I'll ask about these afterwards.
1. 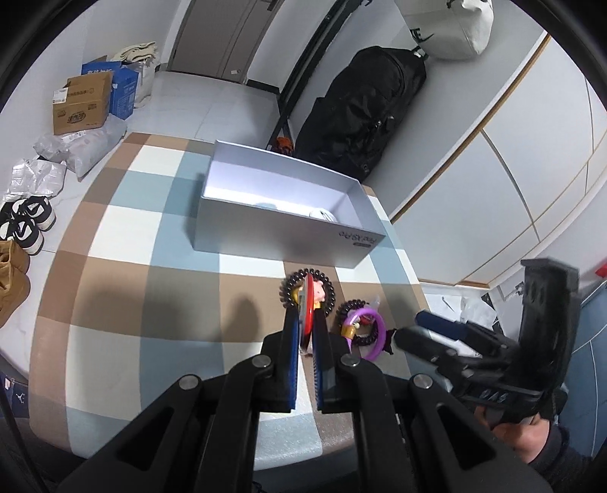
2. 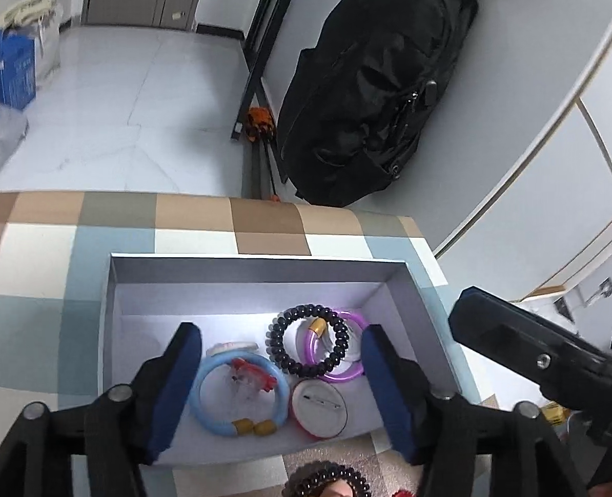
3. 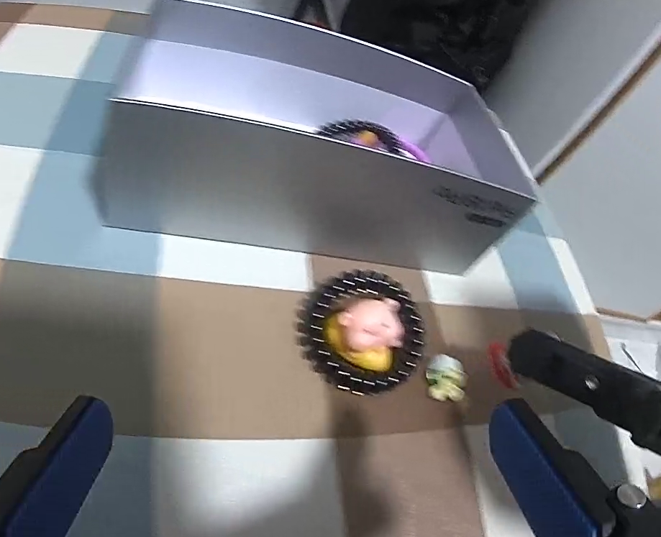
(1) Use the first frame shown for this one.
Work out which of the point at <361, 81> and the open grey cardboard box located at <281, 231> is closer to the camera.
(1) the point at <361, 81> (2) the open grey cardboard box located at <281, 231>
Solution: (2)
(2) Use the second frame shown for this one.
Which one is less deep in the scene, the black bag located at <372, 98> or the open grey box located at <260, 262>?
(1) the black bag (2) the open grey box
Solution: (2)
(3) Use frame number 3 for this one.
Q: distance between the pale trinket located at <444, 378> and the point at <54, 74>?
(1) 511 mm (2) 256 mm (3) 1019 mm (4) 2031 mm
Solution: (2)
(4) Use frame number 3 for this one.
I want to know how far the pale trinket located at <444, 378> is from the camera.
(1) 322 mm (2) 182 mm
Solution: (2)
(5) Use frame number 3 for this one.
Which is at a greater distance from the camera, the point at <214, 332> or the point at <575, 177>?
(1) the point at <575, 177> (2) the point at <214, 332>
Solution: (1)
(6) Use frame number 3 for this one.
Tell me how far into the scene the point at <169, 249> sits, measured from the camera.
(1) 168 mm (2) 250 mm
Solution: (1)
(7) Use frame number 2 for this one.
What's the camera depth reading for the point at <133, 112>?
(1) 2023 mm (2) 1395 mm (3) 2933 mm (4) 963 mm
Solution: (4)
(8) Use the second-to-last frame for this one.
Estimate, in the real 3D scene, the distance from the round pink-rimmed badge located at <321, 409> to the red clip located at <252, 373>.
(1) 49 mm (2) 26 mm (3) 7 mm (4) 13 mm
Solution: (1)
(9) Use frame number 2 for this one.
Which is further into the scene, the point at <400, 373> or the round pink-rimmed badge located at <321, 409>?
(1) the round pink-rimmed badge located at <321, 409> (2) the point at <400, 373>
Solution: (1)
